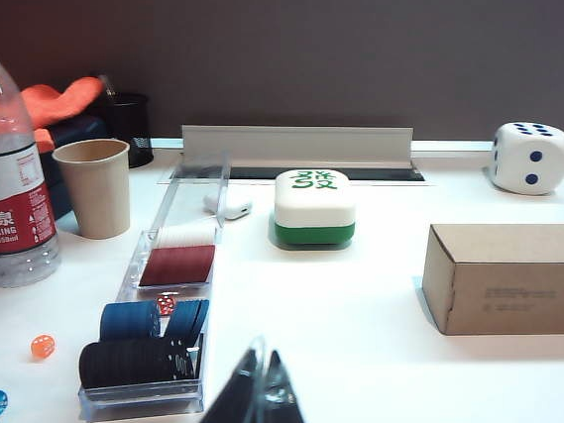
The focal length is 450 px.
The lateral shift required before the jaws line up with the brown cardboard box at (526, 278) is eighteen centimetres right.
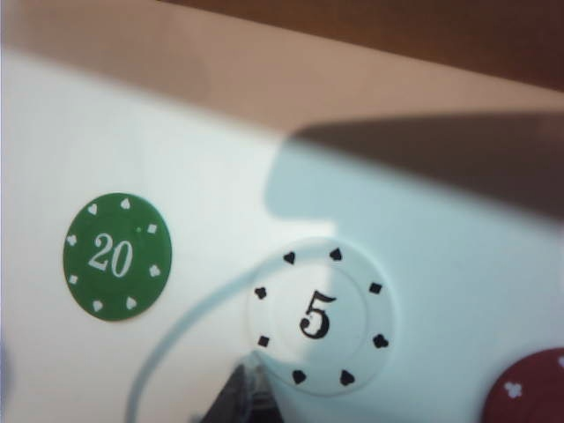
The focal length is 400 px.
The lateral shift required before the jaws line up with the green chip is four centimetres left.
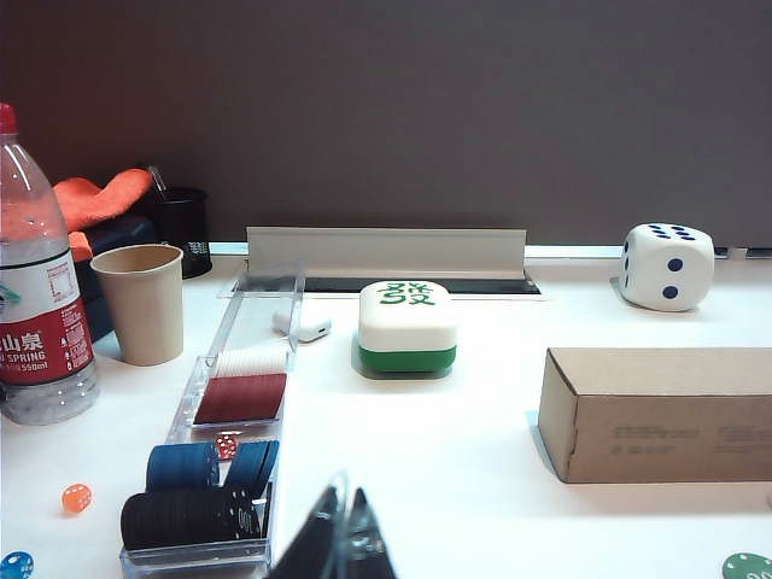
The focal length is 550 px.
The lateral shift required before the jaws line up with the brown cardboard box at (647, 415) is sixteen centimetres right.
